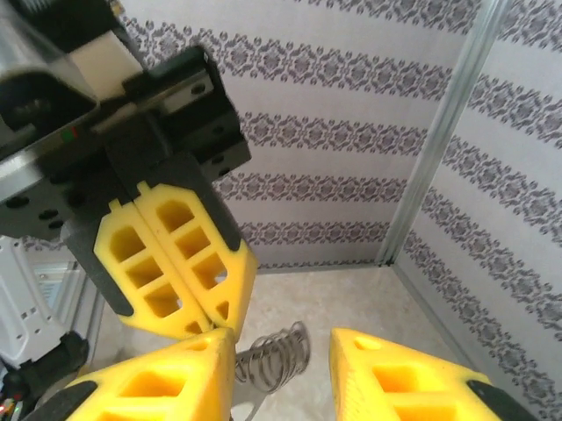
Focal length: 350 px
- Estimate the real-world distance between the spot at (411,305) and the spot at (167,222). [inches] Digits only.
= 32.5
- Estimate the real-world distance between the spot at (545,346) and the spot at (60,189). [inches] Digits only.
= 29.8
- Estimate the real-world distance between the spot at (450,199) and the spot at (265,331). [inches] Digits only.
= 20.3
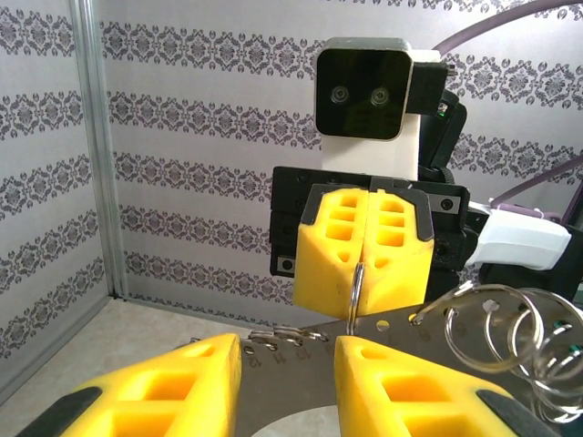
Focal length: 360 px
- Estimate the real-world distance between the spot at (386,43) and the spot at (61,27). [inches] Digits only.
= 30.0
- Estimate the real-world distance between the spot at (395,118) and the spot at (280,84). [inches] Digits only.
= 22.9
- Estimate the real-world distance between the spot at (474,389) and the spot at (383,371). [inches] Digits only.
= 0.6
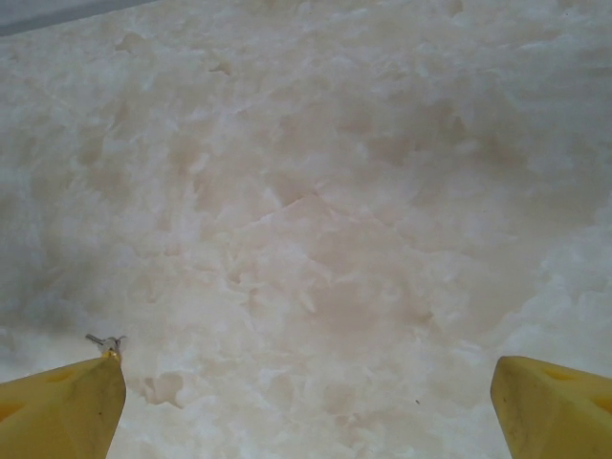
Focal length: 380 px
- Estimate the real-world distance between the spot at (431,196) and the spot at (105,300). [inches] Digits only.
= 12.3
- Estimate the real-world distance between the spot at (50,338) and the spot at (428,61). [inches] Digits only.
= 17.3
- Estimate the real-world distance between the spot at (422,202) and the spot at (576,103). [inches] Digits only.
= 5.0
